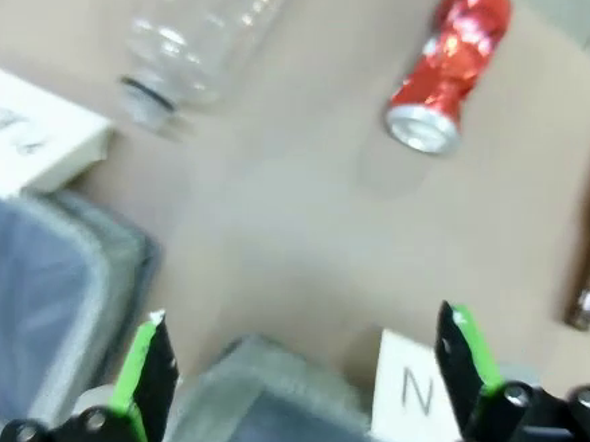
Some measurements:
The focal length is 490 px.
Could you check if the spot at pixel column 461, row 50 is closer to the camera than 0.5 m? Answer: yes
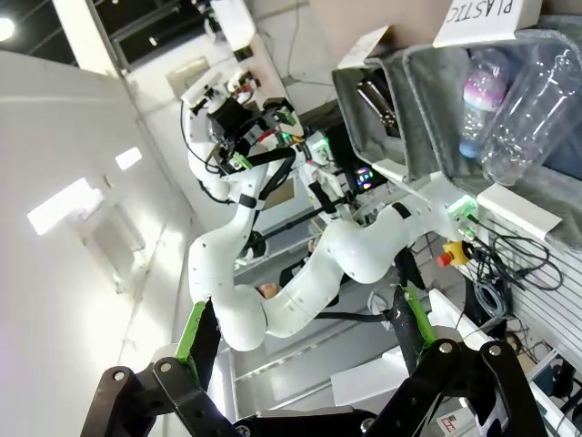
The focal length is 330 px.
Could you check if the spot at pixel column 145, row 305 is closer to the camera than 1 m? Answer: no
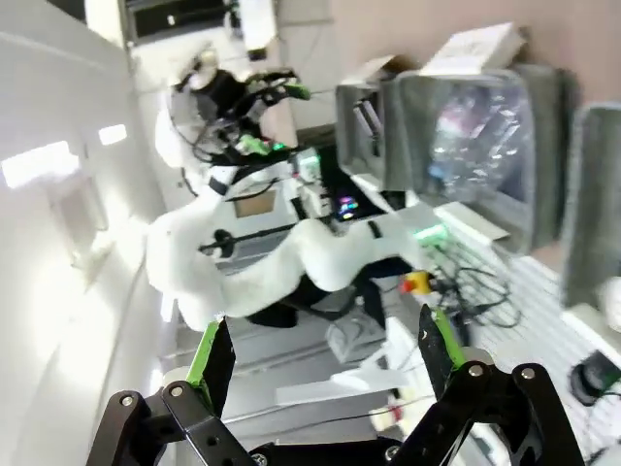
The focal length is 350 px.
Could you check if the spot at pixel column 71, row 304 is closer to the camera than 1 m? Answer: no
